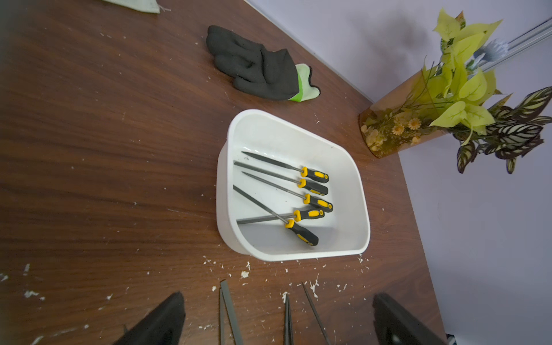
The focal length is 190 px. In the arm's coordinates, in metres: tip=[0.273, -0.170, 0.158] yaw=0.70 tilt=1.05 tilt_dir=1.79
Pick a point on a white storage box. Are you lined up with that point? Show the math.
White storage box: pixel (259, 133)
Going straight down, the gripper lands at: (190, 287)
Offset right in the image ≈ 0.048 m
Offset up in the image ≈ 0.174 m
Image right, in the arm's axes = (cos(yaw), sin(yaw)) = (cos(0.70), sin(0.70)) = (0.765, 0.644)
Image up, in the arm's axes = (-sin(yaw), cos(yaw)) = (-0.644, 0.765)
Move = offset right × image right + offset up × image up = 0.048 × (0.765, 0.644) + 0.174 × (-0.644, 0.765) = (-0.075, 0.164) m
Goal = tip + move = (0.273, -0.170) + (-0.075, 0.164) = (0.198, -0.006) m
Length of the move = √((-0.075)² + 0.164²) = 0.180 m
Lined up (within 0.02 m)? 0.180 ≥ 0.02, so no
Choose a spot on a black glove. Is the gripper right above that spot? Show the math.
Black glove: pixel (263, 71)
Going straight down, the gripper lands at: (190, 287)
Offset right in the image ≈ 0.062 m
Offset up in the image ≈ 0.318 m
Image right, in the arm's axes = (cos(yaw), sin(yaw)) = (cos(0.70), sin(0.70)) = (0.765, 0.644)
Image up, in the arm's axes = (-sin(yaw), cos(yaw)) = (-0.644, 0.765)
Move = offset right × image right + offset up × image up = 0.062 × (0.765, 0.644) + 0.318 × (-0.644, 0.765) = (-0.157, 0.283) m
Goal = tip + move = (0.273, -0.170) + (-0.157, 0.283) = (0.116, 0.113) m
Length of the move = √((-0.157)² + 0.283²) = 0.324 m
Lined up (within 0.02 m)? 0.324 ≥ 0.02, so no
